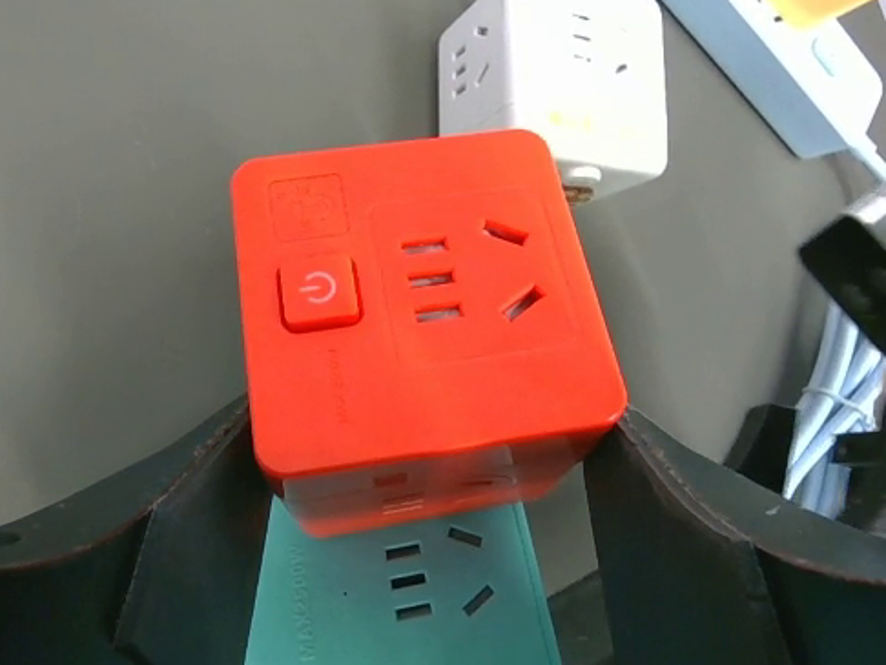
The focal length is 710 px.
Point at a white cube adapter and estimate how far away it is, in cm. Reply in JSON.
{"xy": [562, 61], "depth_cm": 20.3}
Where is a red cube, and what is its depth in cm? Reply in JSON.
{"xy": [416, 317], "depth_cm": 11.6}
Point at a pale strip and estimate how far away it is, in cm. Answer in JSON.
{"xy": [744, 6], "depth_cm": 28.4}
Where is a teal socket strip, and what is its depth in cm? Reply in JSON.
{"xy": [400, 609], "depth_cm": 16.6}
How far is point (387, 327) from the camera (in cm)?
11.4
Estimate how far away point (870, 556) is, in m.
0.07
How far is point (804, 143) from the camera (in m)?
0.32
